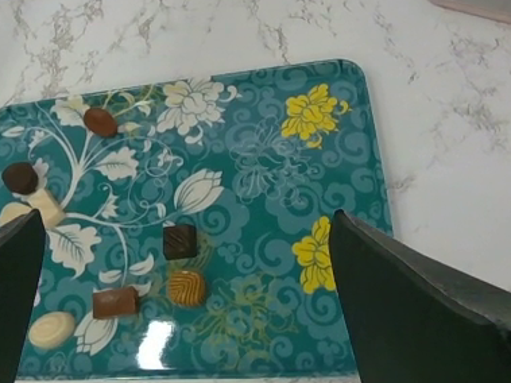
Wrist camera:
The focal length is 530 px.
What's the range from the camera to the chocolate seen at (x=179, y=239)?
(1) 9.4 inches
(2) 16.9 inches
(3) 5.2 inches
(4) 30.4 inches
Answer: 2
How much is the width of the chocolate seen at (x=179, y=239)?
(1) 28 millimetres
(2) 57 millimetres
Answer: 1
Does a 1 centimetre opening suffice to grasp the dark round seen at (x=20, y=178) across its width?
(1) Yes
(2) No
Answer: 2
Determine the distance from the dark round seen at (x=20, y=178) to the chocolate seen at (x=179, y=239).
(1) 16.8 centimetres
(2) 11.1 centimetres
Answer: 1
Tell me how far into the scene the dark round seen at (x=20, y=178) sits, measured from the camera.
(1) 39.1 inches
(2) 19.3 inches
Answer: 2
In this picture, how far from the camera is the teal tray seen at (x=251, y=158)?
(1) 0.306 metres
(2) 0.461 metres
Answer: 2
